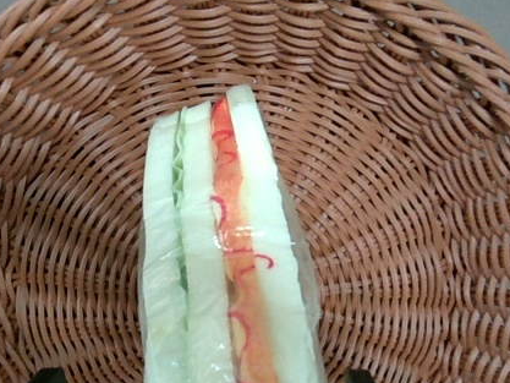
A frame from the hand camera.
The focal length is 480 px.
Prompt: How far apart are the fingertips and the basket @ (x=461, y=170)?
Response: Estimated at 14.2 centimeters.

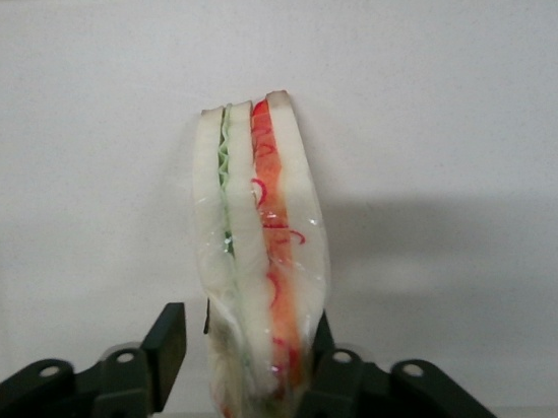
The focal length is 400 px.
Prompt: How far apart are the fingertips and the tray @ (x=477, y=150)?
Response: Estimated at 14.6 centimeters.

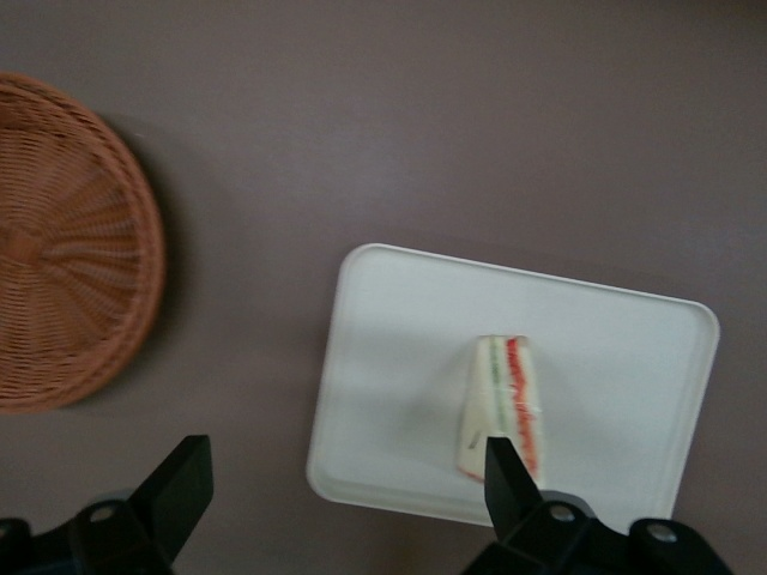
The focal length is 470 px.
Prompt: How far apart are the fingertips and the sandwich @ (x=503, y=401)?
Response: Estimated at 30.1 centimeters.

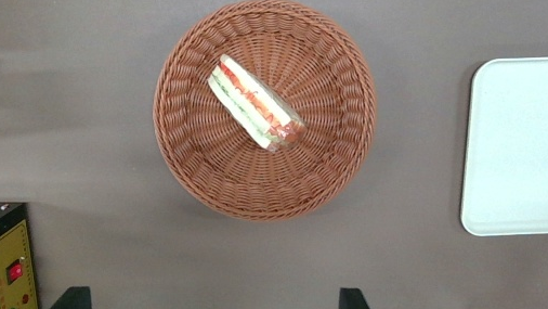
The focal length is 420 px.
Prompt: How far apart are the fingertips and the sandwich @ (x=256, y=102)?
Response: Estimated at 36.3 centimeters.

